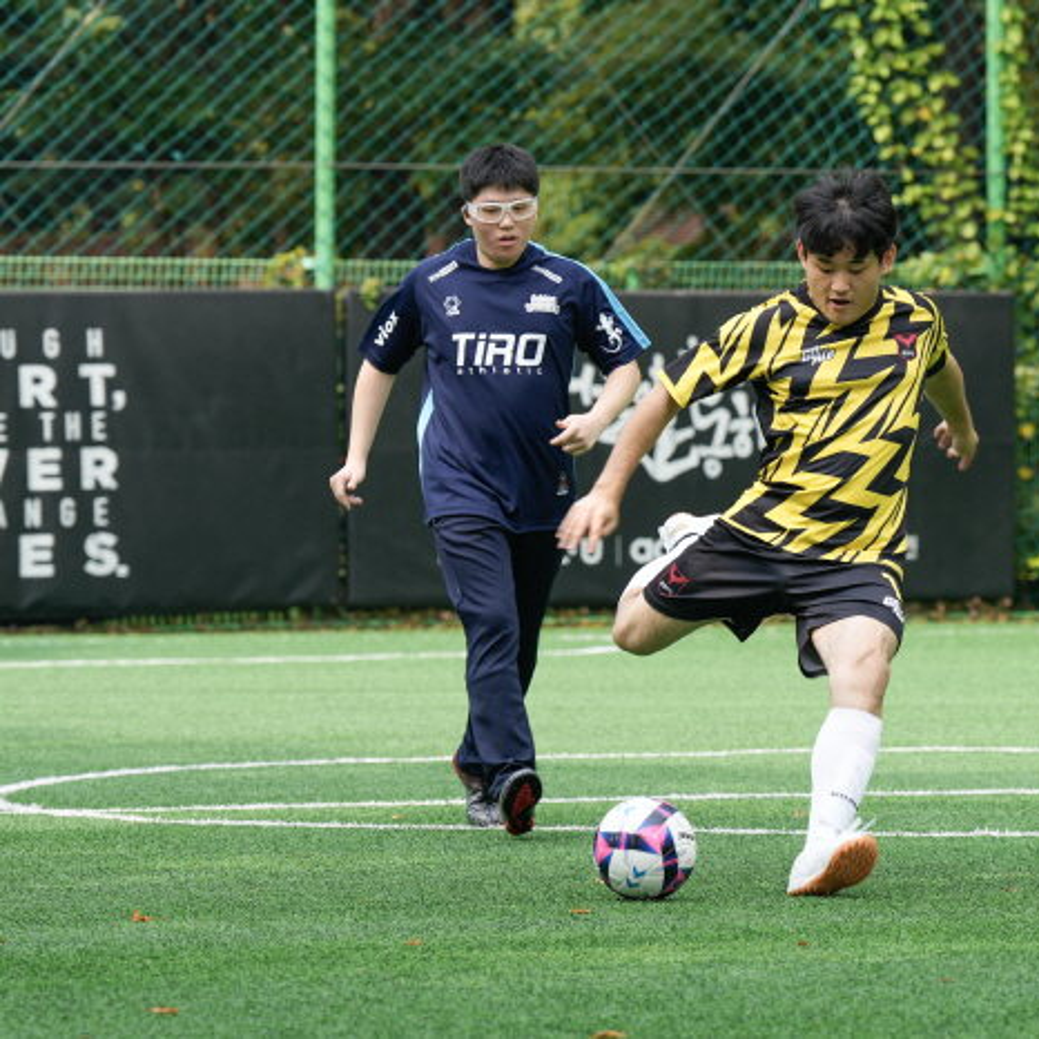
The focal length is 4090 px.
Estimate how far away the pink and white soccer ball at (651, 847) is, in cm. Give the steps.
Edges: (593, 847), (697, 847)
True size: about 24.3 cm
Apparent size = 697 - 593 = 104 px
Depth = focal length * true size / apparent size = 4090 * 24.3 / 104 = 955.6 cm
